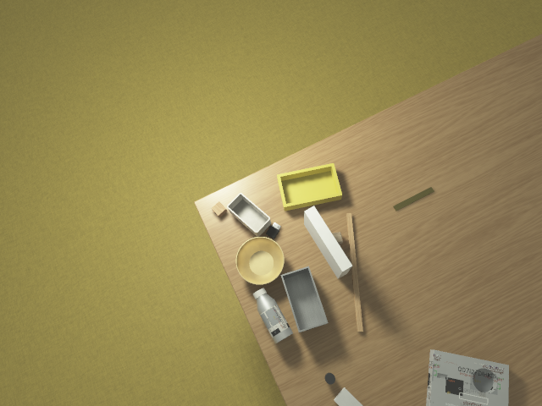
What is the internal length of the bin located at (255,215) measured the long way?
9.6 cm

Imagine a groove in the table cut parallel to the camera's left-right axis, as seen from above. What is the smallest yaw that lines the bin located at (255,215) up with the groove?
42°

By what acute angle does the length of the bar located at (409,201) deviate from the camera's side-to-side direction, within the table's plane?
26°

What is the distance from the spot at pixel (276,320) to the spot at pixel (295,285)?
10.1 cm

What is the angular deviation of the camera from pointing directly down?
19°

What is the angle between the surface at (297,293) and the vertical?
90°

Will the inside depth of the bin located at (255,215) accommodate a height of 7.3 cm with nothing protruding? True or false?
false

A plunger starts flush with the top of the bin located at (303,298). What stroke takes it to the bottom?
5.1 cm

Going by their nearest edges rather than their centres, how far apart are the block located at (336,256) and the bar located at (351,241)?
1.1 cm

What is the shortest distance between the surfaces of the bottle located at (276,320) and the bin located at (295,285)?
1.2 cm

